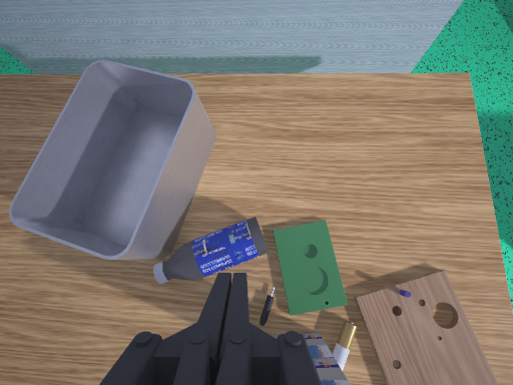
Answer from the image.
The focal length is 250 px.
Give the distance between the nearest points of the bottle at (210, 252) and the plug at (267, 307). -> 51mm
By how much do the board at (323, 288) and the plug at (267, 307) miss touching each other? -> 14mm
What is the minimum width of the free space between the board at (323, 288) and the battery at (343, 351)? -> 19mm
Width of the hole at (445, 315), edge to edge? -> 34mm
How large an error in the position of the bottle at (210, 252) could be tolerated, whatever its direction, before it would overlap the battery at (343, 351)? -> 142mm
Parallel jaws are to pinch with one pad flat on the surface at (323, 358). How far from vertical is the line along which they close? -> 90°
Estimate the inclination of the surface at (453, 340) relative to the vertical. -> 90°
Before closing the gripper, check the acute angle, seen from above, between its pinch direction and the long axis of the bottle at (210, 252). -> 20°
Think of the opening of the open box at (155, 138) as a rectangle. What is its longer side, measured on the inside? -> 241mm
